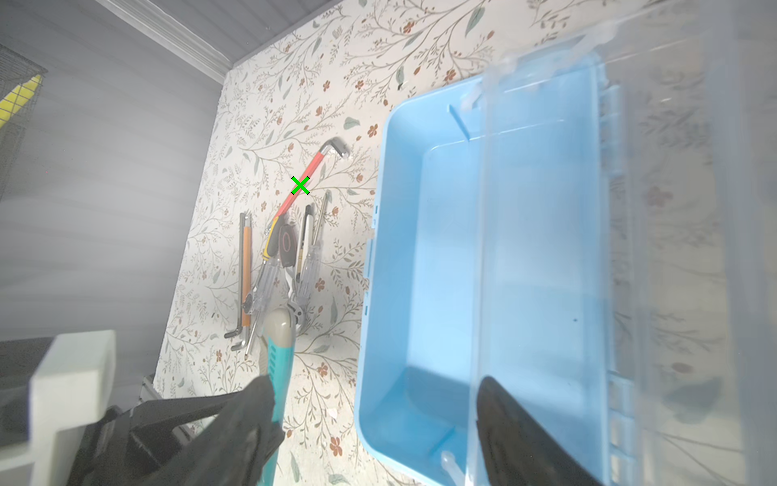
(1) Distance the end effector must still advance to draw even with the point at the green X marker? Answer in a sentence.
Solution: I'd say 342 millimeters.
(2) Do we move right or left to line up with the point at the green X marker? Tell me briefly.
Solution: Going by the photo, left.
